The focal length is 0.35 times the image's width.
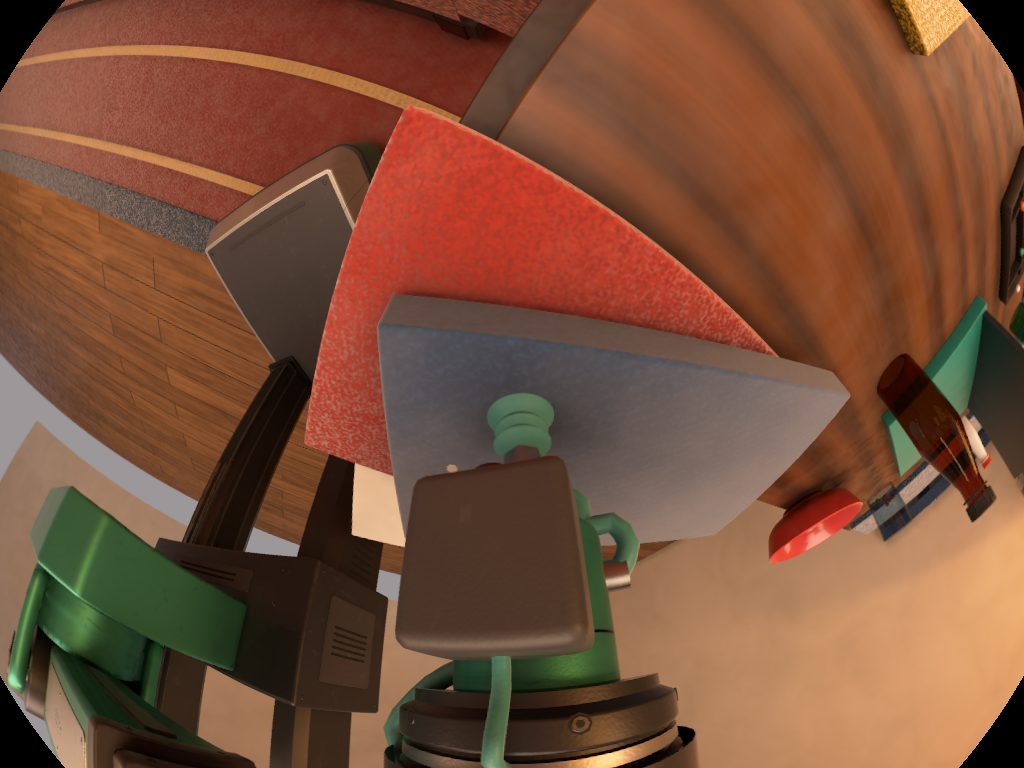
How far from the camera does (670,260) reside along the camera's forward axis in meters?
0.117

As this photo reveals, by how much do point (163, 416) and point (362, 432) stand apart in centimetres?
218.1

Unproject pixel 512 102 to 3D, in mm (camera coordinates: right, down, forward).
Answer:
(0, -134, 132)

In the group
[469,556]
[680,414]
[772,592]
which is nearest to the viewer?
[469,556]

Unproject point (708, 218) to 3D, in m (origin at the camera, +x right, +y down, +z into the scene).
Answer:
(0.087, -0.073, 0.129)

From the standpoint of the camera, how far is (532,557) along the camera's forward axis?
0.051 m

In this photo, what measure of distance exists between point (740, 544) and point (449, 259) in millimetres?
2490

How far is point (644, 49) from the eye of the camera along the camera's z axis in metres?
0.083

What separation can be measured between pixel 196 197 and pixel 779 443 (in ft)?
4.405

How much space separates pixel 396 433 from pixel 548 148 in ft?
0.412

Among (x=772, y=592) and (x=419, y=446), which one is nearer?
(x=419, y=446)

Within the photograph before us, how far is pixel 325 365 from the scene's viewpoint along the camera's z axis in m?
0.144

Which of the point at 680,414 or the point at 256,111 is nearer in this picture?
the point at 680,414

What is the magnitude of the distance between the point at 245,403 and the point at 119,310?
821 millimetres

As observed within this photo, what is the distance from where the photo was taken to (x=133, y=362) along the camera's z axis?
3.421ft

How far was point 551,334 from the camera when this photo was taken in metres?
0.114

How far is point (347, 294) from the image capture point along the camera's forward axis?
0.400ft

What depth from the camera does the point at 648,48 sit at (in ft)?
0.271

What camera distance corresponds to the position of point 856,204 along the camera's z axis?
0.110 m

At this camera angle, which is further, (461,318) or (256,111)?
(256,111)

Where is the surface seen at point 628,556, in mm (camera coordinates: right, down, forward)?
(30, 44, 81)

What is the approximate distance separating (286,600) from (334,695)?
0.117m

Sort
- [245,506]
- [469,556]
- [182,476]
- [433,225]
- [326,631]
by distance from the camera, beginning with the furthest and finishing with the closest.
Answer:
1. [182,476]
2. [245,506]
3. [326,631]
4. [433,225]
5. [469,556]
